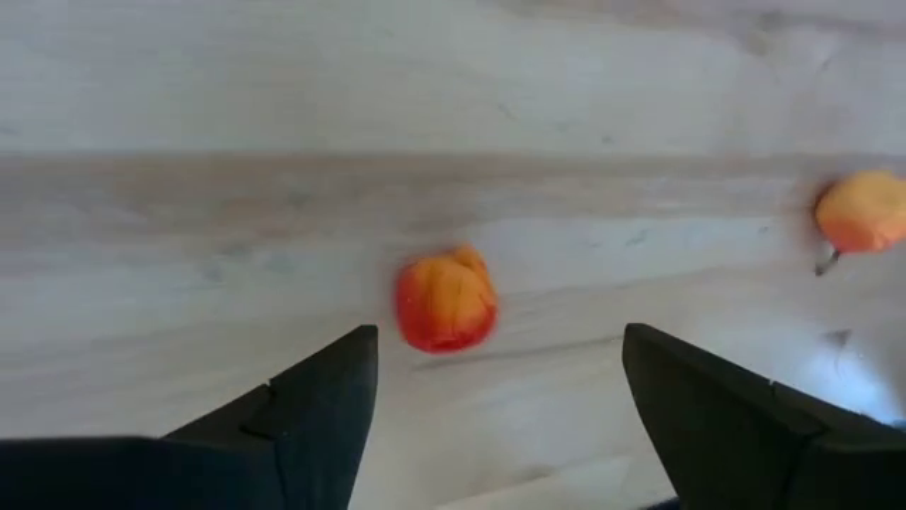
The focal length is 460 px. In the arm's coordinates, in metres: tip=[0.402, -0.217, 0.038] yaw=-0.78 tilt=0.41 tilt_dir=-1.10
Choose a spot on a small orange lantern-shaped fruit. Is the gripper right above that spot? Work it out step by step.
Small orange lantern-shaped fruit: pixel (445, 288)
Spot straight below the gripper: (475, 311)
Error right in the image ≈ -0.006 m
Error up in the image ≈ 0.006 m
Image right, in the arm's axes = (cos(yaw), sin(yaw)) = (cos(-0.78), sin(-0.78)) = (0.711, -0.703)
Image up, in the arm's axes = (-sin(yaw), cos(yaw)) = (0.703, 0.711)
Move = error right * image right + error up * image up = -0.006 * (0.711, -0.703) + 0.006 * (0.703, 0.711) = (0.000, 0.008) m
New position = tip + move = (0.402, -0.217) + (0.000, 0.008) = (0.402, -0.209) m
Length of the move = sqrt(0.000^2 + 0.008^2) = 0.008 m
Lined up (within 0.02 m)? 0.008 < 0.02, so yes
